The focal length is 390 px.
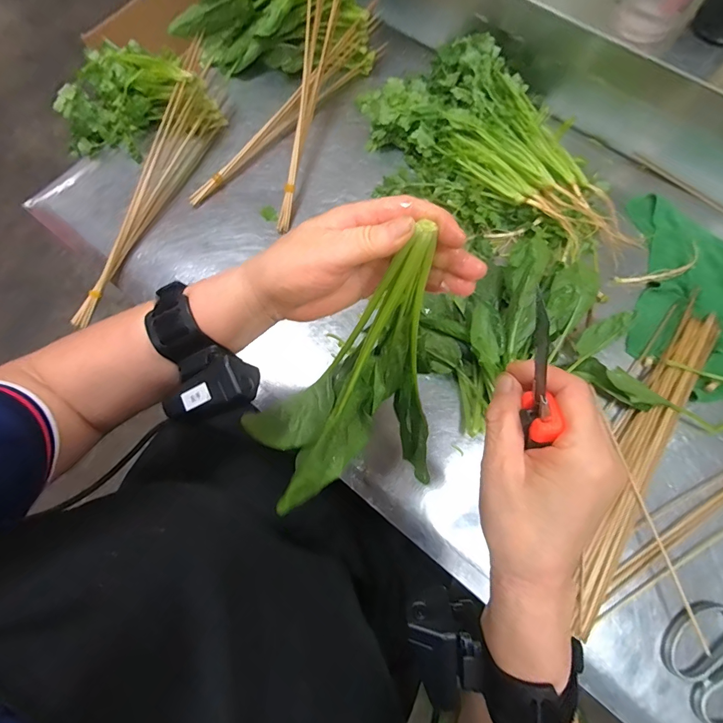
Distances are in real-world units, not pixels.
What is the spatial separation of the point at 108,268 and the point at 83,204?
12.2 cm

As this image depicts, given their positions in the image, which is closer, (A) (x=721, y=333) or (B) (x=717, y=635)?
(B) (x=717, y=635)

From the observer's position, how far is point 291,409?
33.4 centimetres

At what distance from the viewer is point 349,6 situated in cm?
55.9

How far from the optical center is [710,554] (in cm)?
42.1

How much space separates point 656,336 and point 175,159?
2.170 ft

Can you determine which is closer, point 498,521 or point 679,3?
point 498,521

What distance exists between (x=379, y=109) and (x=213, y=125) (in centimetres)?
23.9

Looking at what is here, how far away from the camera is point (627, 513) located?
0.420 m

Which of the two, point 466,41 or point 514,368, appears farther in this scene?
point 466,41

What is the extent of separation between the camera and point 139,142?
1.786 feet

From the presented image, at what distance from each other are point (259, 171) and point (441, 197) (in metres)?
0.262

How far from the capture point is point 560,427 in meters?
0.210

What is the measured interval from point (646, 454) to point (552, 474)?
31.5 cm

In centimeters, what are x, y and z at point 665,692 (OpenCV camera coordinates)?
(28.3, 31.0, 37.7)

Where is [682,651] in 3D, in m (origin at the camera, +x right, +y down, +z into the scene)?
(0.309, 0.280, 0.388)

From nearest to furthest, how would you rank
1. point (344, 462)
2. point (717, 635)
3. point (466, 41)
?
1. point (344, 462)
2. point (717, 635)
3. point (466, 41)

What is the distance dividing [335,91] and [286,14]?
11.0 centimetres

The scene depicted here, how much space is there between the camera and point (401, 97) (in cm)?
56.2

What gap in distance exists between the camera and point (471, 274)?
9.74 inches

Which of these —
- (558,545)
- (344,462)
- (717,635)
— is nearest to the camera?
(558,545)

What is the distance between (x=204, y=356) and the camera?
278 millimetres

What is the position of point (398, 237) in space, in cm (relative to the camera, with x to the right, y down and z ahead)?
(2.1, -7.3, 23.2)
